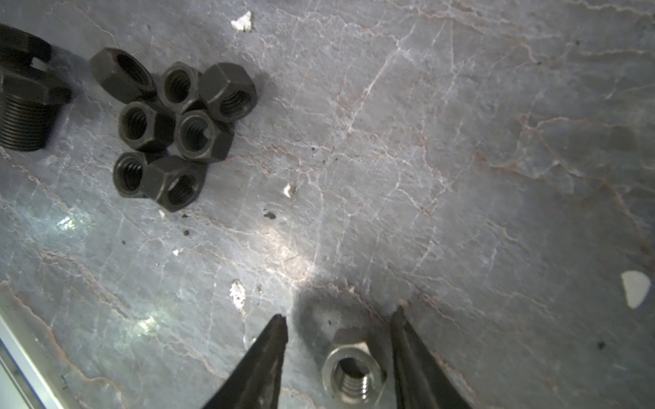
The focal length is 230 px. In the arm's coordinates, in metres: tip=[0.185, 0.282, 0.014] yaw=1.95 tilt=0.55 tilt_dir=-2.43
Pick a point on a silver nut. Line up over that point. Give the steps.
Silver nut: at (353, 372)
Where the gripper would land: (335, 325)
Gap right in the image ≈ 0.008 m
Gap up in the image ≈ -0.018 m
Image right, in the arm's axes = (cos(yaw), sin(yaw)) = (cos(1.95), sin(1.95)) = (-0.370, 0.929)
Image up, in the arm's axes = (-sin(yaw), cos(yaw)) = (-0.929, -0.370)
Move = gap right × image right + gap up × image up = 0.008 × (-0.370, 0.929) + (-0.018) × (-0.929, -0.370) = (0.014, 0.014) m
New position = tip + move = (0.185, 0.282) + (0.014, 0.014) = (0.199, 0.296) m
Distance to move = √(0.014² + 0.014²) = 0.01980 m
Lined up before moving (within 0.02 m)? 0.01980 < 0.02, so yes
